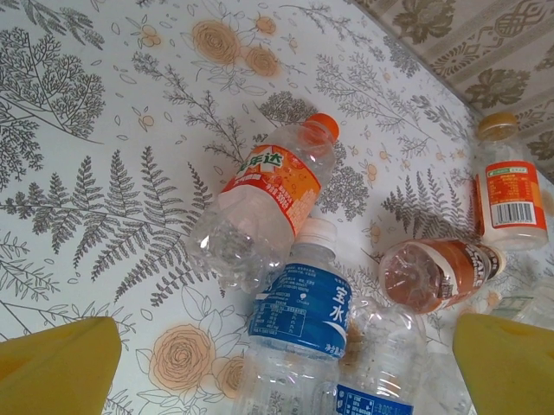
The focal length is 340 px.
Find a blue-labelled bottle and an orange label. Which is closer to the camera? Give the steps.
Blue-labelled bottle: pixel (299, 324), depth: about 19.1 cm
Orange label: pixel (272, 169), depth: about 21.1 cm
Comparison: 19.1 < 21.1
Closer to the camera: blue-labelled bottle
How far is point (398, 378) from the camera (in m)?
0.221
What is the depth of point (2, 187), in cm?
18.7
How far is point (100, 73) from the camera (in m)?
0.225
